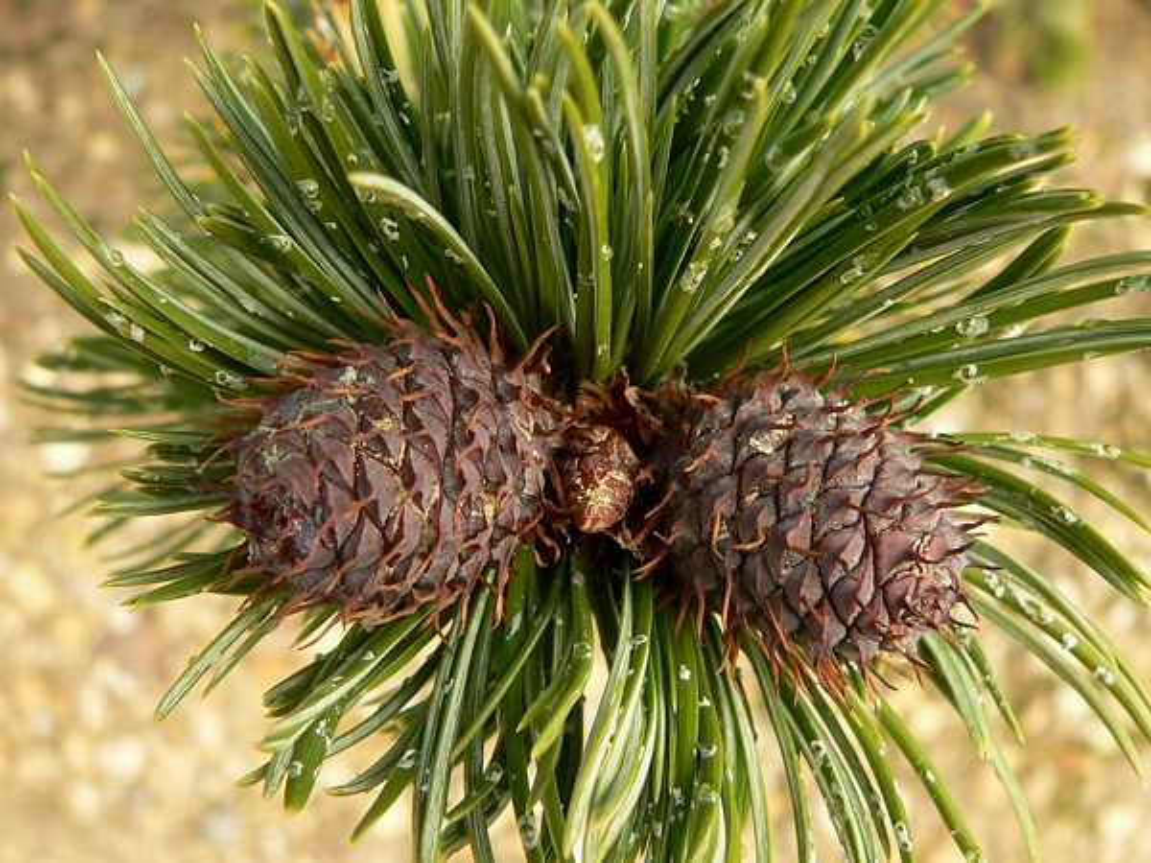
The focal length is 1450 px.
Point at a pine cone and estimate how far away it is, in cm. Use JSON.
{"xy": [394, 472], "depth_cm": 12.5}
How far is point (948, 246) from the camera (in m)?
0.133
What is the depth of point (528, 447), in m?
0.134
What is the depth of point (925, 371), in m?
0.141
